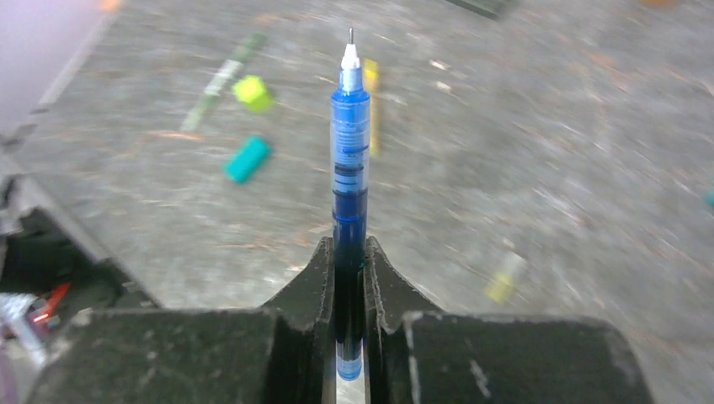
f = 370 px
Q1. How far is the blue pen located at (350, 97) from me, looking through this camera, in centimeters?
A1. about 8.2cm

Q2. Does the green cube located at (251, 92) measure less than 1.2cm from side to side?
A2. nope

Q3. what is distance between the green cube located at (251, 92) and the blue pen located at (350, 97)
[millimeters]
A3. about 332mm

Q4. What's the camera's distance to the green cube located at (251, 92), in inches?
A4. about 15.0in

